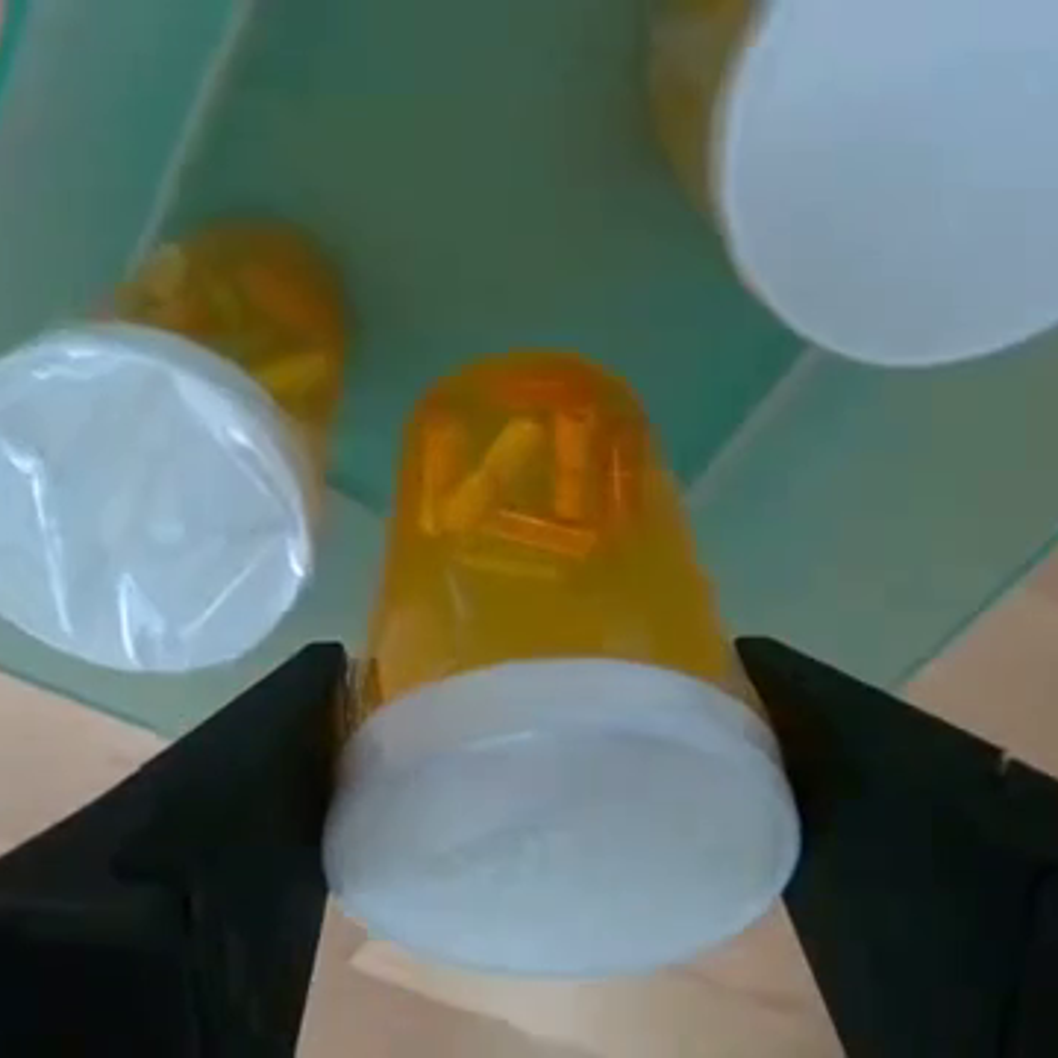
1. gripper aperture needed for the white cap at column 562, row 839? In mm, please.
39 millimeters
2. I'd like the distance from the camera to the white cap at column 562, row 839. In mm, please.
81 millimeters
